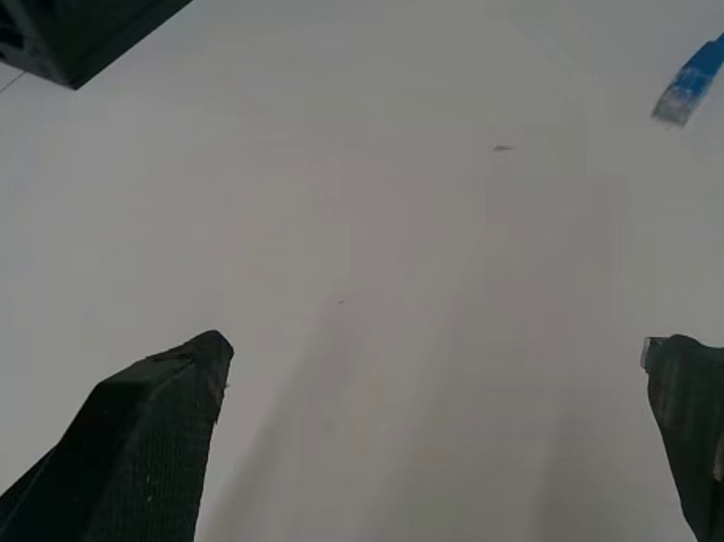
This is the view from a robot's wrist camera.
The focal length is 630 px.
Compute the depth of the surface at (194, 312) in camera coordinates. 0.198m or so.
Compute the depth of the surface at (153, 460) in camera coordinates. 0.072m or so.
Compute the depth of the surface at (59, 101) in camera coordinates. 0.285m or so.
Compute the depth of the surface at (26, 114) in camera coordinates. 0.282m or so.
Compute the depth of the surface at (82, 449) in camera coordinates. 0.066m or so.
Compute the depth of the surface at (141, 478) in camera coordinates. 0.068m or so.
